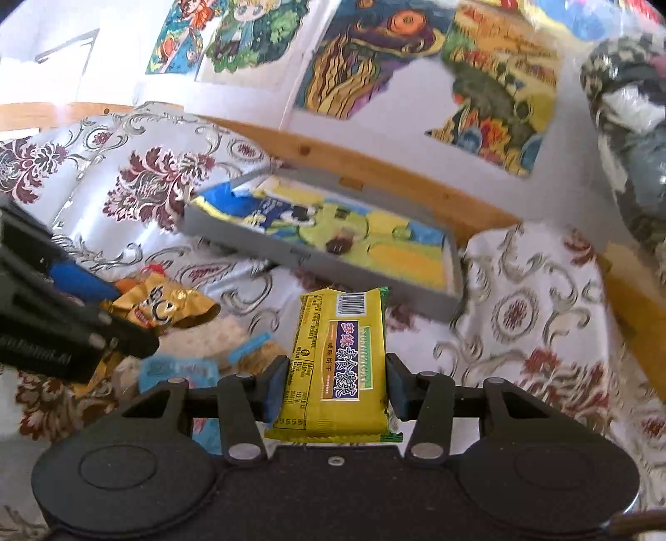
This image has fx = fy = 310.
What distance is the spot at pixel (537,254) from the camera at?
That's 36.0 centimetres.

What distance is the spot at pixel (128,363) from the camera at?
That's 18.9 centimetres.

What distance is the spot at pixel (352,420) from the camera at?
That's 11.2 centimetres.

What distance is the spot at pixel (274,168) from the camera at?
That's 55.7 centimetres.

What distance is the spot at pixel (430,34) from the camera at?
That's 48.1 centimetres.

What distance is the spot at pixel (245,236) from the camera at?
That's 34.8 centimetres.

